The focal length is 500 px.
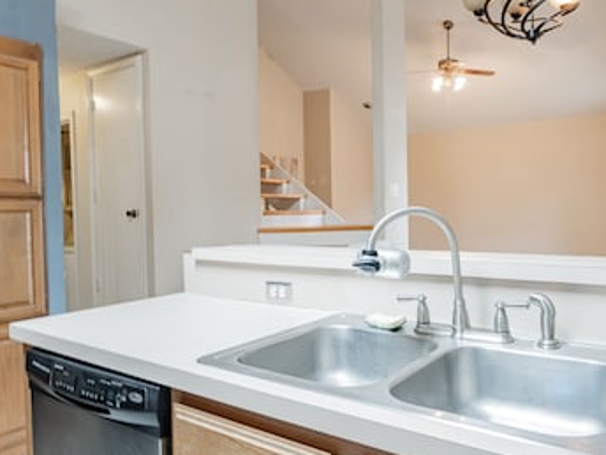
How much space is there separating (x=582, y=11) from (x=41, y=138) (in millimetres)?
5022

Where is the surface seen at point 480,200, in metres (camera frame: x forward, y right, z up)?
(7.75, 2.83, 0.44)

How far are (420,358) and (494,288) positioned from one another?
0.30 meters

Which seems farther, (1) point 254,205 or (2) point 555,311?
(1) point 254,205

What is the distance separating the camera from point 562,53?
556 centimetres

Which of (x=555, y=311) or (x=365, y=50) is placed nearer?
(x=555, y=311)

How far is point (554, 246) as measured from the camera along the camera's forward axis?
7160mm

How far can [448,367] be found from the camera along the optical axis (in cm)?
114

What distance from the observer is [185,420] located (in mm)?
1066

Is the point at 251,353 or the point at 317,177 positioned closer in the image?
the point at 251,353

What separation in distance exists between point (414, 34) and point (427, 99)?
5.07 ft

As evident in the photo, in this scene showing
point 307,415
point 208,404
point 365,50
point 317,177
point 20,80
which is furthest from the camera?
point 317,177

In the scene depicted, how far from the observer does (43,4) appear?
2.61m

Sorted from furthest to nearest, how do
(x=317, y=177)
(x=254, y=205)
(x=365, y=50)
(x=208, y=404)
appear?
(x=317, y=177) → (x=365, y=50) → (x=254, y=205) → (x=208, y=404)

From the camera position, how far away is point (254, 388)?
941mm

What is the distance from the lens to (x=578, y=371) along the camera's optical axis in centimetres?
104

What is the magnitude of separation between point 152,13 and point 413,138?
18.4 ft

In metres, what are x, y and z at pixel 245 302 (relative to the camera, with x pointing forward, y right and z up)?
(1.79, -0.19, -0.26)

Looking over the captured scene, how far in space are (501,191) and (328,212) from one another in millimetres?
3294

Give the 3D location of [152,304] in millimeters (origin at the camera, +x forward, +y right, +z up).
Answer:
(1824, -520, -267)

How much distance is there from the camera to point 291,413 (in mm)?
880

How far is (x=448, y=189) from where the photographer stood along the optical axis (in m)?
8.04

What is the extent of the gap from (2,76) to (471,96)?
19.3 feet
